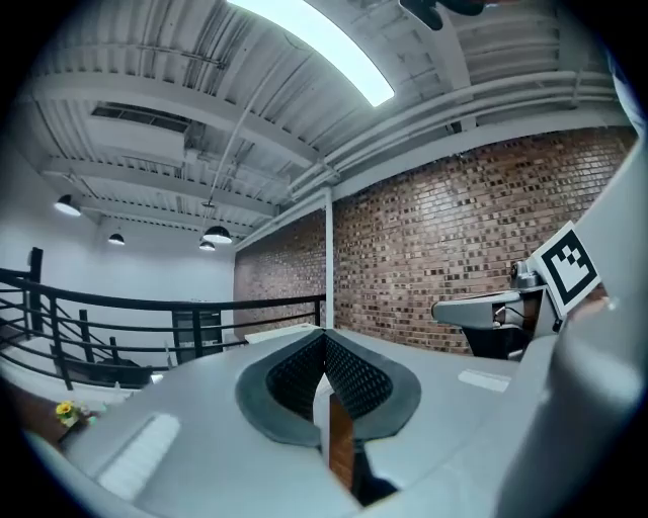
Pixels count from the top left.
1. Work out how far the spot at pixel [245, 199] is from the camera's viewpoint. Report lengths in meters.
Roughly 3.052m.
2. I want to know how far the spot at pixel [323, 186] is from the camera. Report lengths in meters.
Maybe 2.448m.
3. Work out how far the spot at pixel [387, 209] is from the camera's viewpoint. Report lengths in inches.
65.9in from the camera.
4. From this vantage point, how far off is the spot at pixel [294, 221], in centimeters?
It's 308.4cm away.
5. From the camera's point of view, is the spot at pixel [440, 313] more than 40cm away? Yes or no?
no
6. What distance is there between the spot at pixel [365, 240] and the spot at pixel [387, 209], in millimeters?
About 454mm, straight-line.
